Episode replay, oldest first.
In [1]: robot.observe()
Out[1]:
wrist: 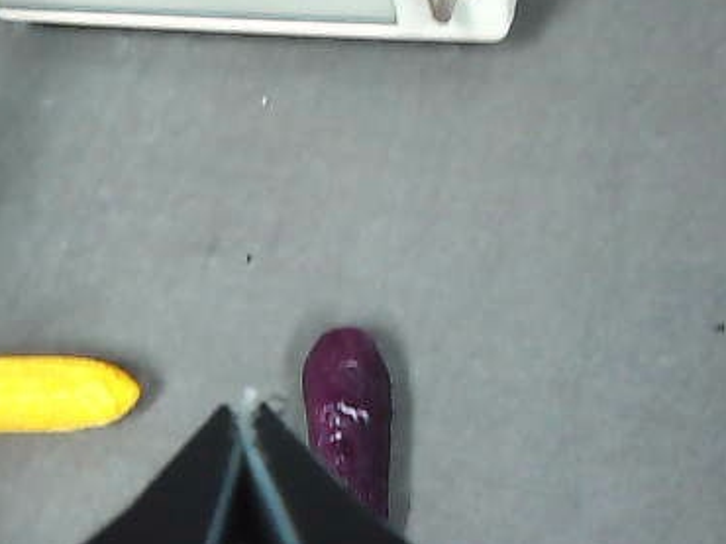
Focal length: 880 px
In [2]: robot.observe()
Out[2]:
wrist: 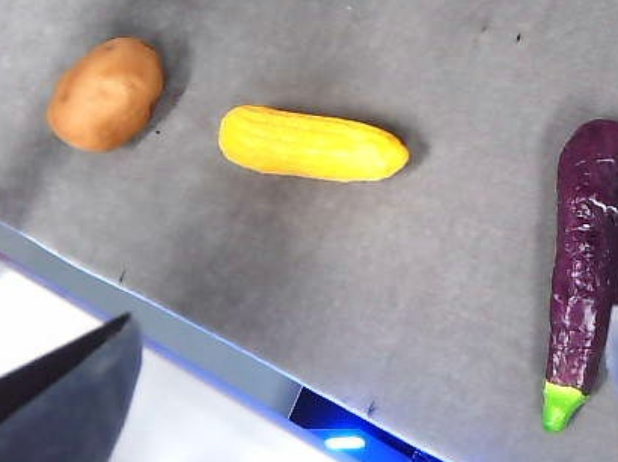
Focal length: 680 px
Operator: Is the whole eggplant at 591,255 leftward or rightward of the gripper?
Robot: Pretty sure it's right.
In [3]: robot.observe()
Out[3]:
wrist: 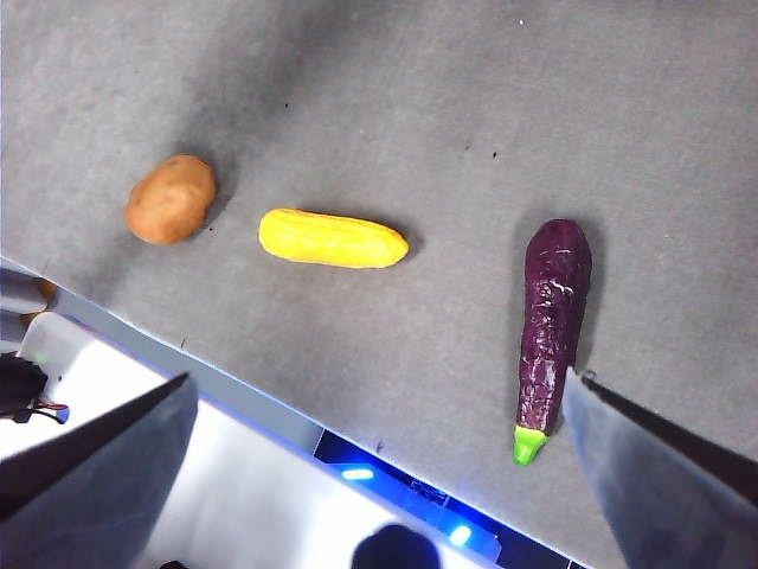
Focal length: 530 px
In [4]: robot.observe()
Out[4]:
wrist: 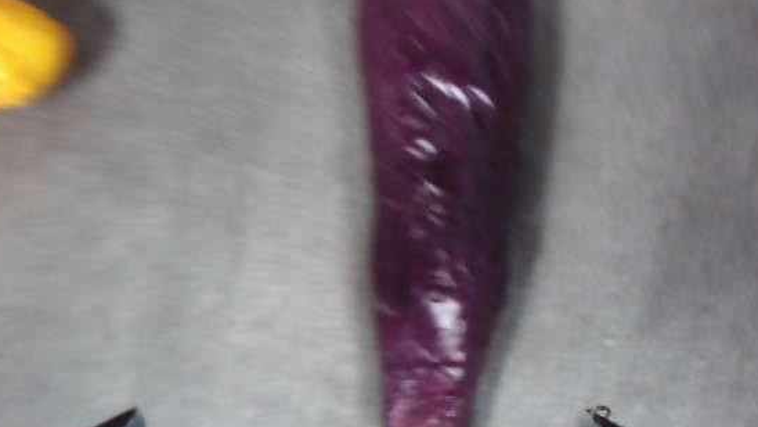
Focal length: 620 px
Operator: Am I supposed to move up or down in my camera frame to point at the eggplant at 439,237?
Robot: Move up in the image.
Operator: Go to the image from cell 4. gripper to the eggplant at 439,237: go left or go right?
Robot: Going by the photo, right.
